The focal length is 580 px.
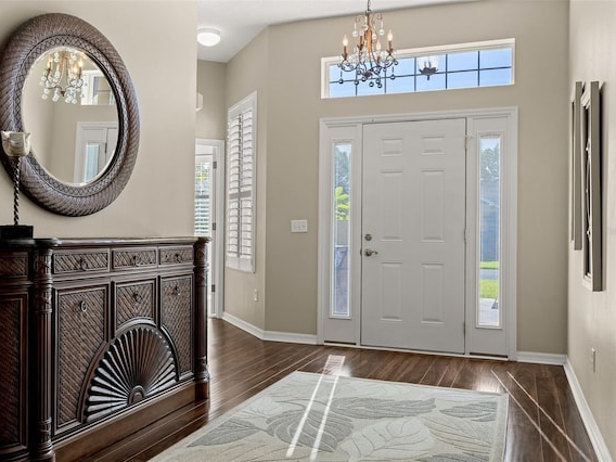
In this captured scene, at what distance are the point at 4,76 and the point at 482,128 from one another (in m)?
3.72

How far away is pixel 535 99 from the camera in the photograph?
4.82 meters

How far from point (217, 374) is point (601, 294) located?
264cm

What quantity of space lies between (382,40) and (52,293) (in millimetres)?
3884

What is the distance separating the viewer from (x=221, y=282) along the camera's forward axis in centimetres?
687

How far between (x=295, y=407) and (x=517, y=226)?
2539mm

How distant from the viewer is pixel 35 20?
9.03ft

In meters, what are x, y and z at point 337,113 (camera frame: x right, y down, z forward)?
(0.28, -1.10, 5.40)

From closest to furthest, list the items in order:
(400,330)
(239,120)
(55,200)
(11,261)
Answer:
(11,261) → (55,200) → (400,330) → (239,120)

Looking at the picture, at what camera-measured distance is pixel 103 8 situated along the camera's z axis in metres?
3.28

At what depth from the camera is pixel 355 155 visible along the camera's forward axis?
17.5 feet

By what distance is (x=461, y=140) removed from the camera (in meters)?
5.02

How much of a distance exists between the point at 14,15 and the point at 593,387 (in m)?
3.45

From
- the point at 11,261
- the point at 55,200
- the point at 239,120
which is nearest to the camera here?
the point at 11,261

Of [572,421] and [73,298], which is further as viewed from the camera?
[572,421]

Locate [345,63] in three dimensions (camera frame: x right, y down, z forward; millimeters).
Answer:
(289, -1297, 4486)

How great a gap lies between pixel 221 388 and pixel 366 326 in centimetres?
182

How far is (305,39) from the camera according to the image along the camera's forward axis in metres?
5.55

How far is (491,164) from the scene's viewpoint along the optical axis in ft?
16.2

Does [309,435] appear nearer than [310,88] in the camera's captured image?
Yes

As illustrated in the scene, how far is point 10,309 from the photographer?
7.56 feet

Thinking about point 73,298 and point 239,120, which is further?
point 239,120

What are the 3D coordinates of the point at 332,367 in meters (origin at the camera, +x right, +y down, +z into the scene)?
(0.19, 1.07, 4.54)
